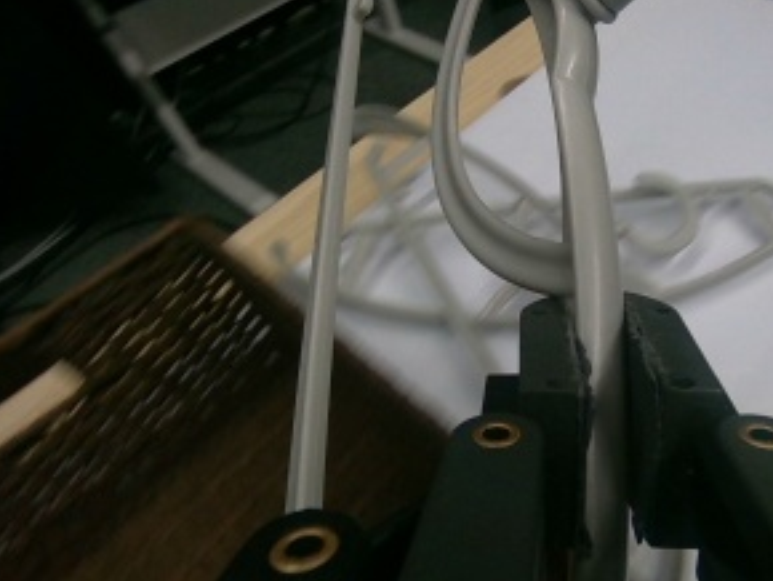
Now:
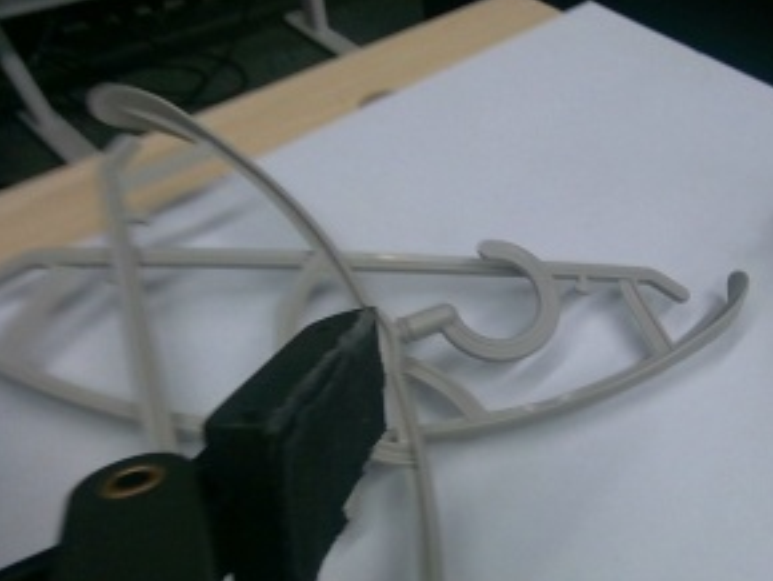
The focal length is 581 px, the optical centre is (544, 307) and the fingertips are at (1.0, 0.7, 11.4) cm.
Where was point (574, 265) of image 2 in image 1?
[705, 183]
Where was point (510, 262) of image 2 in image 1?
[657, 188]
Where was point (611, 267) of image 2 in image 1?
[732, 181]
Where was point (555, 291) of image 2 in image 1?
[694, 204]
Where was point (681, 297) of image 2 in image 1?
out of view
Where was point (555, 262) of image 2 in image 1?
[692, 183]
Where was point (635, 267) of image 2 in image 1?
[751, 179]
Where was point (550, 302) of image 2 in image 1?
[691, 211]
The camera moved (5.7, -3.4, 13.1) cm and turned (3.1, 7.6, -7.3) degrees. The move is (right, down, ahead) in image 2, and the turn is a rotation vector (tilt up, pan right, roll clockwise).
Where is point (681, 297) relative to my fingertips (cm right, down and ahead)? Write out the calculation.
Match in image 1: out of view, so can't triangulate
Depth by eye: about 33.1 cm
Right of the camera = (x - centre x) * depth / focal length = (681 - 544) * 33.1 / 581 = 7.8 cm
Down from the camera = (y - centre y) * depth / focal length = (297 - 307) * 33.1 / 581 = -0.6 cm
From the fingertips = (right, down, depth) - fingertips = (7.8, -0.6, 33.1) - (1.0, 0.7, 11.4) = (6.8, -1.3, 21.7) cm
Between the fingers? no
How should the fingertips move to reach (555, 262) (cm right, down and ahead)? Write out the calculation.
Match in image 1: (692, 183)
Lens distortion: small
With the camera's turn undone = (692, 183) rotated by (-3.1, -7.6, 7.3) degrees = (623, 232)
Parallax in x = 623 - 555 = 68 px
Pixels from centre = 623 - 544 = 79 px
Depth = (focal length * move right - pixels from centre * move ahead) / parallax = (581 * 5.7 - 79 * 13.1) / 68 = (3311.7 - 1034.9) / 68 = 2276.8 / 68 = 33.5 cm
Right of the camera = (x - centre x) * depth / focal length = (555 - 544) * 33.5 / 581 = 0.6 cm
Down from the camera = (y - centre y) * depth / focal length = (262 - 307) * 33.5 / 581 = -2.6 cm
From the fingertips = (right, down, depth) - fingertips = (0.6, -2.6, 33.5) - (1.0, 0.7, 11.4) = (-0.4, -3.3, 22.1) cm
Between the fingers? no
